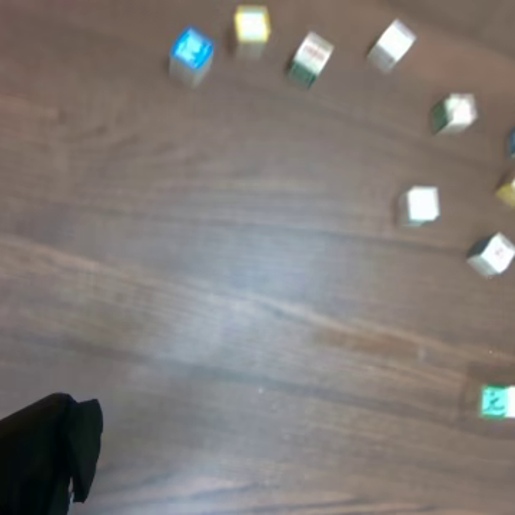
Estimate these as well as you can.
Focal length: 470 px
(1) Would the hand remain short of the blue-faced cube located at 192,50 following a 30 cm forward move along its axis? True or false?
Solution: true
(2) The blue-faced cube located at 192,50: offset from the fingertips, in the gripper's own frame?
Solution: left: 4.2 in, up: 2.2 in and forward: 15.7 in
